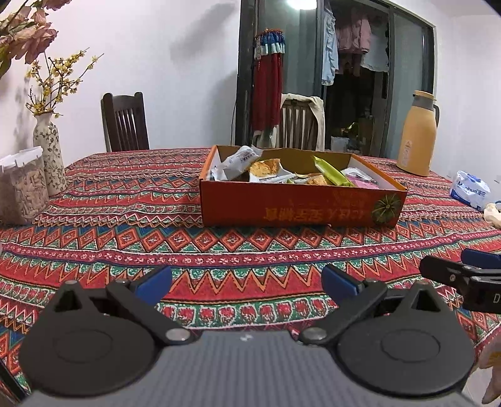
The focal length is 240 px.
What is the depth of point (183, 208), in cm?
37.3
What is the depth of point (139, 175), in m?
0.51
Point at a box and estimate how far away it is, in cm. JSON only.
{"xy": [228, 202], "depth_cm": 30.7}
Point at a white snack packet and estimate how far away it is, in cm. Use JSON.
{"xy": [237, 163], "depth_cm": 32.2}
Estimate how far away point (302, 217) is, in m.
0.32
